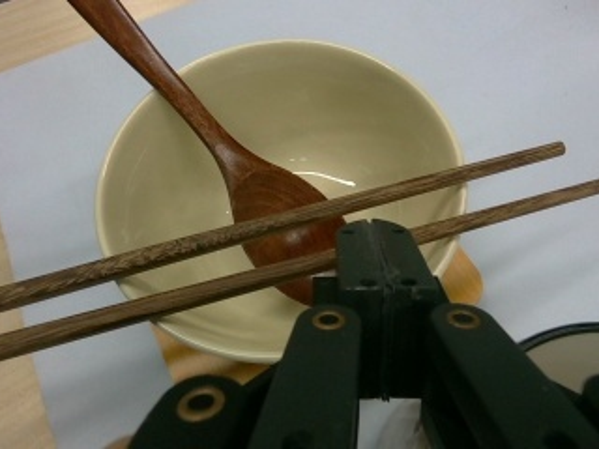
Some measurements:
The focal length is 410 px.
The spot at pixel [337, 352] sits 0.063m from the camera.
The distance separating the spot at pixel [98, 42] and the spot at pixel [420, 214] is roughly 0.237m.
Of the spot at pixel [502, 395] and the spot at pixel [98, 42], the one sitting further away is the spot at pixel [98, 42].
From where the picture was taken, the spot at pixel [111, 418] is about 0.174m away.
The actual distance between the spot at pixel [427, 158] and the spot at pixel [111, 418] is close to 0.166m.
